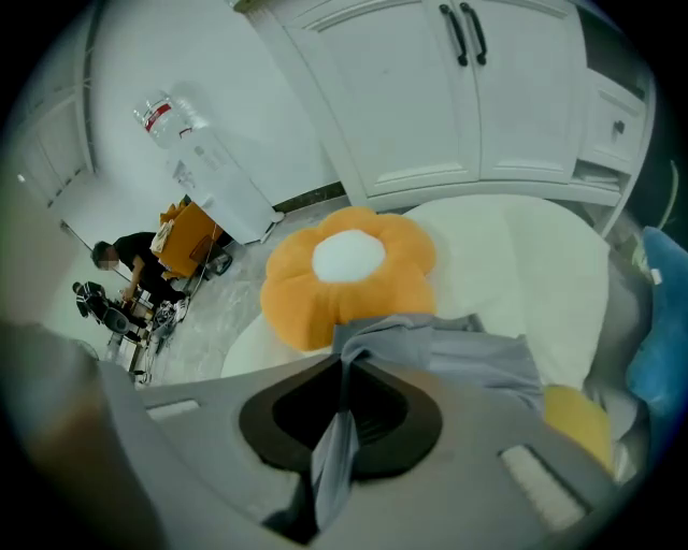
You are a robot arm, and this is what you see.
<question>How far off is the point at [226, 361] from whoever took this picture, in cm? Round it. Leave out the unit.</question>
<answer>25</answer>
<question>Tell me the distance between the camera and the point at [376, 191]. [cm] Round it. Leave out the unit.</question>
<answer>38</answer>
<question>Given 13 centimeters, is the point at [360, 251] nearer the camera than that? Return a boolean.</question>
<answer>false</answer>
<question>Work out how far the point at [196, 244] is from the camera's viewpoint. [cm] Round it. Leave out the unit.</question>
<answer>100</answer>
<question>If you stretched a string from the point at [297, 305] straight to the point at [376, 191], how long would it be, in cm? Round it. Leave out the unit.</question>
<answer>34</answer>
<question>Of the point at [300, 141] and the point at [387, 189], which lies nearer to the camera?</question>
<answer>point at [387, 189]</answer>
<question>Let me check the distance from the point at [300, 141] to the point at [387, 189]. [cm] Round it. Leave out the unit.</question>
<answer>66</answer>
